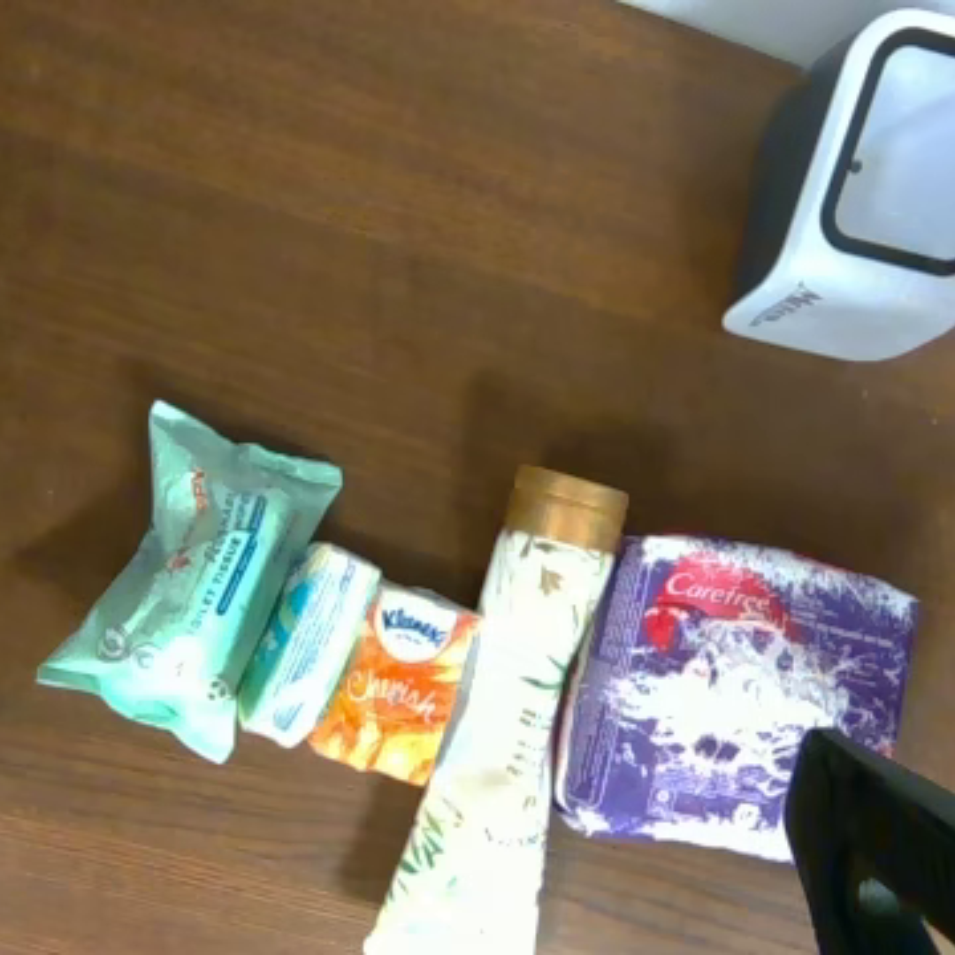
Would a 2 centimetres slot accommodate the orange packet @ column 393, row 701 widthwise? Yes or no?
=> no
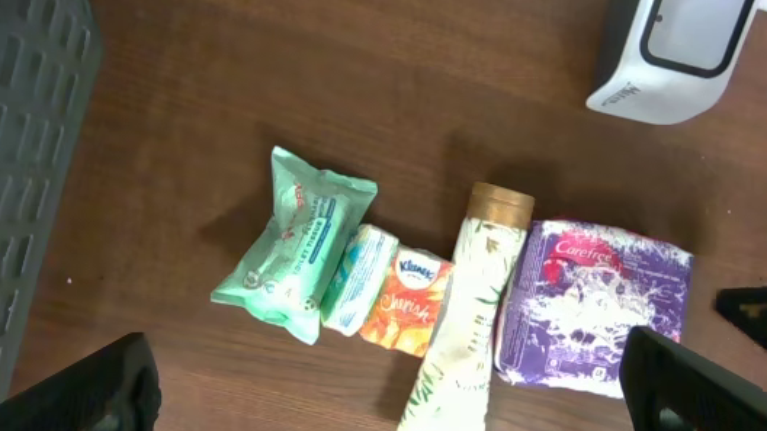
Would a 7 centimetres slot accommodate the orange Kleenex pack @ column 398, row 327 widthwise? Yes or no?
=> yes
